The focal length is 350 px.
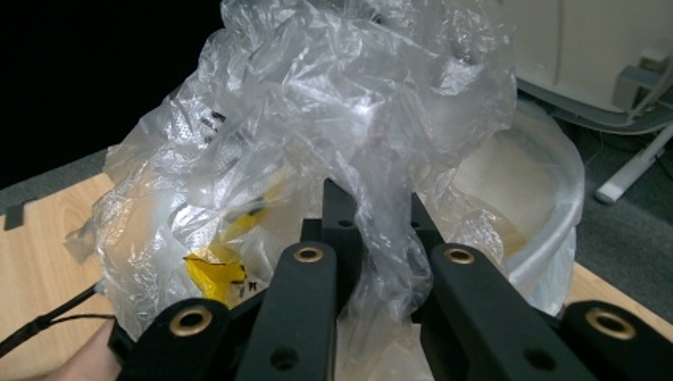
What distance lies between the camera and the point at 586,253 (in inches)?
44.79

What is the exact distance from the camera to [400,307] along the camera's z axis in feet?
0.246

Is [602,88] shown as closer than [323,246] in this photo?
No

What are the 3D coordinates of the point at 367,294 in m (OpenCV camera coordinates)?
(0.007, 0.024, 0.079)

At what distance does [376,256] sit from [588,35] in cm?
14.1

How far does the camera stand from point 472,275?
67 mm

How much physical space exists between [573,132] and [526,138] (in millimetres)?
1685

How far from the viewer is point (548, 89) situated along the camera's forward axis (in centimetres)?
18.8

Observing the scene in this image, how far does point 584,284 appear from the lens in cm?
39.4

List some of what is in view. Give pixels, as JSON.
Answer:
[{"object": "clear plastic bag", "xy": [349, 135]}]

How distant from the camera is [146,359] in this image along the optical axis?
1.93 inches

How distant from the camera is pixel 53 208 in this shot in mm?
488

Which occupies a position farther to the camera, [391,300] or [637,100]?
[637,100]

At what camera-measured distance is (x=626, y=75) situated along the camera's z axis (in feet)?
0.422

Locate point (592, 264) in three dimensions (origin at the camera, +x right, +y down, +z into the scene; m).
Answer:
(0.834, 0.241, 1.110)

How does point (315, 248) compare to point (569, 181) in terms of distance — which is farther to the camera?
point (569, 181)

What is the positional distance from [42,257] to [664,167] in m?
1.971

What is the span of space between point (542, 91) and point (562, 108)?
0.019m
